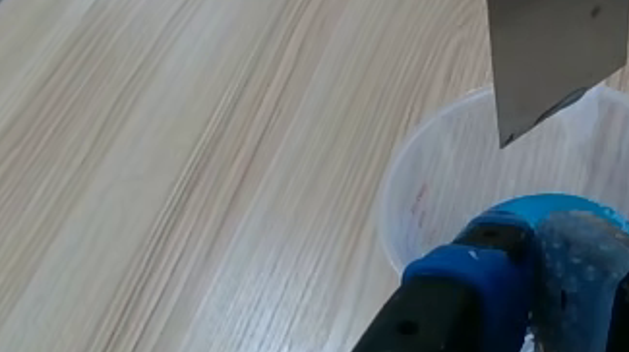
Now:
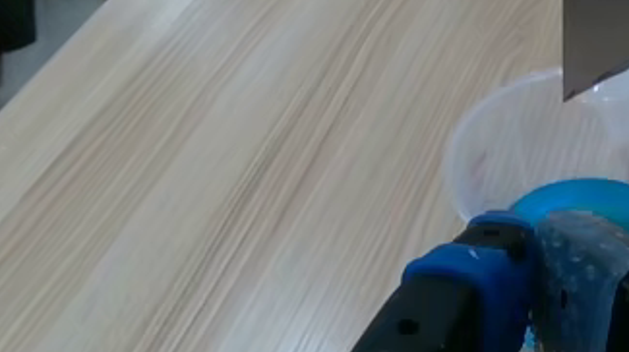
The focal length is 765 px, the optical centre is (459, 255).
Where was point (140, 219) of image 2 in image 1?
[59, 251]
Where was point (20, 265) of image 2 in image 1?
out of view
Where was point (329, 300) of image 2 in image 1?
[271, 339]
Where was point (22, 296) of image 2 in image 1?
out of view
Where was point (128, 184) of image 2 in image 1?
[45, 210]
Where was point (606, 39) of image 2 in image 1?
[551, 78]
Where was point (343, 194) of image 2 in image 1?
[280, 212]
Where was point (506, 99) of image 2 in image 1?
[445, 123]
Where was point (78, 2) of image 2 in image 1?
out of view
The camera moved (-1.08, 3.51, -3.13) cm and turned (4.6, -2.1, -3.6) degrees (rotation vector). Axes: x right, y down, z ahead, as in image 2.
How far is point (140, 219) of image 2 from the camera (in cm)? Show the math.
Match in image 1: (59, 251)
Lens distortion: small
Without the rotation = (59, 251) rotated by (-4.6, 2.1, 3.6) degrees = (93, 288)
Parallax in y = 288 - 219 = 69 px
Pixels from centre = 288 - 255 = 33 px
Depth = (focal length * move down - pixels from centre * move ahead) / parallax = (765 * 3.51 - 33 * (-3.13)) / 69 = (2685.15 - (-103.29)) / 69 = 2788.44 / 69 = 40.4 cm
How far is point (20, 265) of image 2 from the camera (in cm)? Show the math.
Match in image 1: out of view, so can't triangulate
Depth ≈ 39.9 cm
